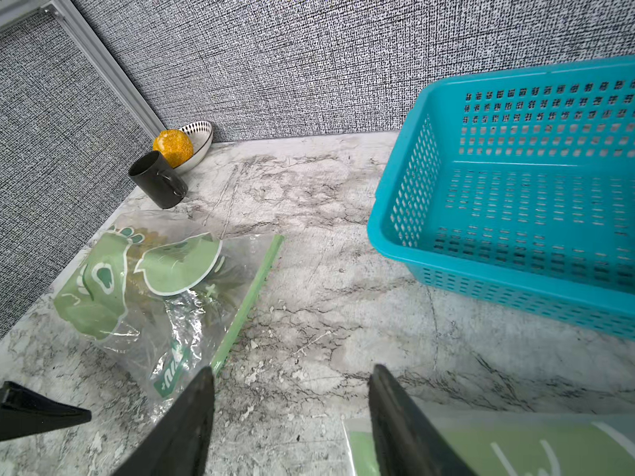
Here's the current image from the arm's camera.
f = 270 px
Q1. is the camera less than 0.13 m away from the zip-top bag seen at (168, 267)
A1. no

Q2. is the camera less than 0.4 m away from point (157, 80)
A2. no

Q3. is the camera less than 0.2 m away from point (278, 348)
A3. no

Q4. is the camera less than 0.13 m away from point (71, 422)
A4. no

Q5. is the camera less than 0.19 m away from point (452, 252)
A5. no

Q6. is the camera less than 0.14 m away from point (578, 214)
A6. no

